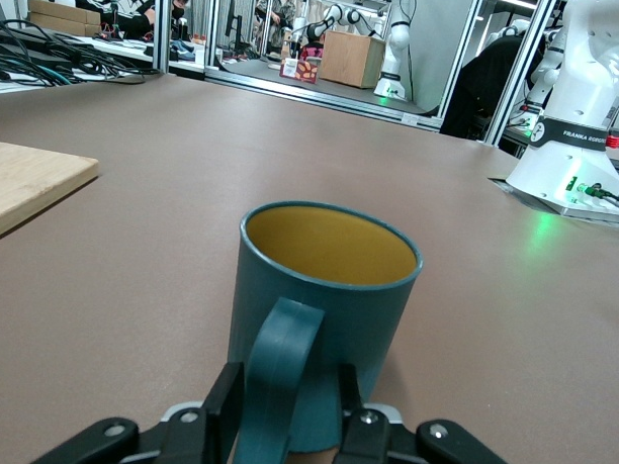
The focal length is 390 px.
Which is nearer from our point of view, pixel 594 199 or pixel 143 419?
pixel 143 419

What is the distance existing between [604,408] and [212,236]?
31.3 centimetres

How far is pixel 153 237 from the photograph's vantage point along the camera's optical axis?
12.94 inches

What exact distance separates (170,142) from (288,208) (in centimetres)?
47.3

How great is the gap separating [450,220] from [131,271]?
0.401 m

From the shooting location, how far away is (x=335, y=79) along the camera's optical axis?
2636 millimetres

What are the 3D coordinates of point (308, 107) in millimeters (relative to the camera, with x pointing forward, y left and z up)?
(1264, 1, 401)

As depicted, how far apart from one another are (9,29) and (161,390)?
1.172 metres

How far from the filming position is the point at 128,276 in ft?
0.898

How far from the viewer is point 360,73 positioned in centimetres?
251.3

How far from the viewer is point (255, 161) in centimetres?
59.3

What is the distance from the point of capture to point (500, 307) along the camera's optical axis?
1.101ft

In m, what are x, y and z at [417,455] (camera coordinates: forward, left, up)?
(0.105, -0.029, -0.061)

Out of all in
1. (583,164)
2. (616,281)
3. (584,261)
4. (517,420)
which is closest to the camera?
(517,420)

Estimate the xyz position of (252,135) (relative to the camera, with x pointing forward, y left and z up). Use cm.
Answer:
(74.1, 10.7, 18.1)

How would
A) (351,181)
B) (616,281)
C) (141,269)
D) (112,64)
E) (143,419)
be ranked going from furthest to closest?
(112,64) > (351,181) > (616,281) > (141,269) > (143,419)

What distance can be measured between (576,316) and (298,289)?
0.330 meters

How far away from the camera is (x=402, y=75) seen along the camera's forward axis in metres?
2.361

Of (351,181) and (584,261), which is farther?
(351,181)

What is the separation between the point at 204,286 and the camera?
0.918ft

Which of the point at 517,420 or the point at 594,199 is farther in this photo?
the point at 594,199

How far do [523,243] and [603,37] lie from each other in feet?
1.363

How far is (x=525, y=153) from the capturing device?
747mm
